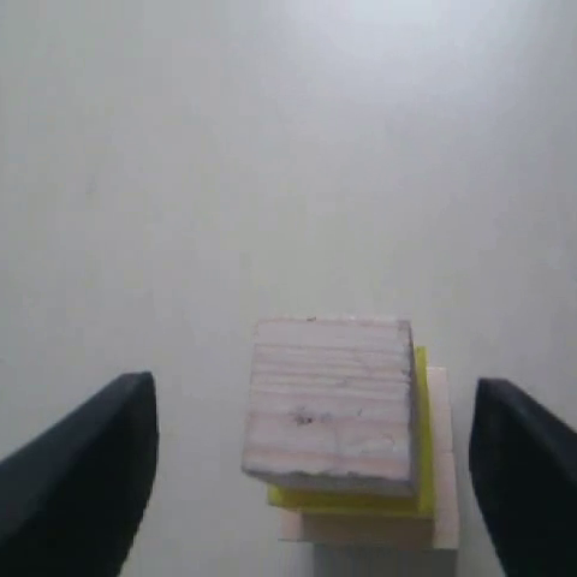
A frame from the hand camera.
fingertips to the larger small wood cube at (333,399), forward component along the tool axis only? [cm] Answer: 5.0
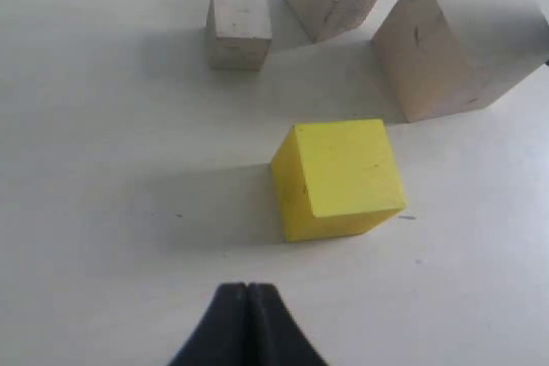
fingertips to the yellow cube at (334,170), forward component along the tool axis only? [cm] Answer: 17.9
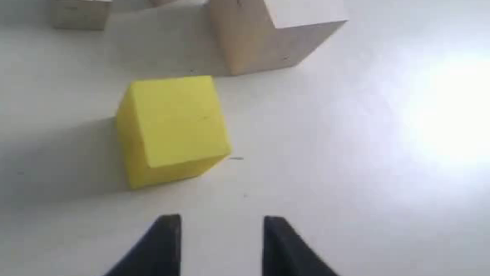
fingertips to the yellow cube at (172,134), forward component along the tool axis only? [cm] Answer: 14.8
